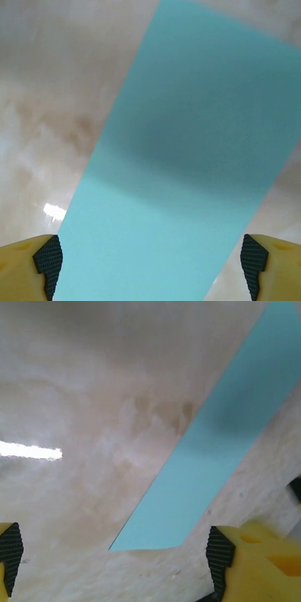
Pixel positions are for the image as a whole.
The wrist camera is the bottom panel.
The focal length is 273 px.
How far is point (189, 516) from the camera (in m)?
0.235
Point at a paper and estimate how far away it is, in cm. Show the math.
Pixel: (228, 443)
Opposite edges: (147, 549), (299, 318)
Span in pixels = √((299 − 147)² + (549 − 318)²) = 277 px
Physical span ≈ 19.6 cm
Depth = focal length × physical span / span in pixels = 273 × 19.6 / 277 = 19.3 cm
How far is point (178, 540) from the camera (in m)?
0.249
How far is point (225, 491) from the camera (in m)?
0.252
